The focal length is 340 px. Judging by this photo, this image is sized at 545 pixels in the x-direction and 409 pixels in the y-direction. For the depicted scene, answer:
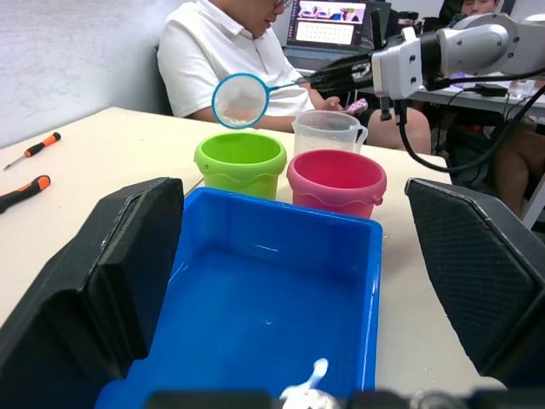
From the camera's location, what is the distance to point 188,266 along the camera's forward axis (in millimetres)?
347

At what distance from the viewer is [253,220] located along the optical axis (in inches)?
13.34

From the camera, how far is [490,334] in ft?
0.21

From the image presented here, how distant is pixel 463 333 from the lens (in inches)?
2.89

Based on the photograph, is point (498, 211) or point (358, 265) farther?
point (358, 265)

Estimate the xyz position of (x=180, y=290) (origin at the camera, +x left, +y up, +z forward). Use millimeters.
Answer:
(86, -83, 318)

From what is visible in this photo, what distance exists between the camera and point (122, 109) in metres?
0.82

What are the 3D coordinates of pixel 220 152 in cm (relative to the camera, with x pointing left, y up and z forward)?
(6.9, 6.7, 45.1)

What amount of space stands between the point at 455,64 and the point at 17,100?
2.464ft

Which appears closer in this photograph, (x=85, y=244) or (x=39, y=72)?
(x=85, y=244)

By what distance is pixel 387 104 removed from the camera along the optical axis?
36.7cm

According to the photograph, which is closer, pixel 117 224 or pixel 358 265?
pixel 117 224

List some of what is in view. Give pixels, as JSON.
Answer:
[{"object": "cup", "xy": [328, 131]}, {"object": "pink bucket", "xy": [336, 182]}]

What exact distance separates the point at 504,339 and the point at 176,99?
886 mm

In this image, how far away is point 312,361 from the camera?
26.0cm

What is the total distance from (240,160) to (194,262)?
0.17 m

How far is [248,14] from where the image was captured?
0.92 m

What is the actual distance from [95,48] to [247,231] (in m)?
0.70
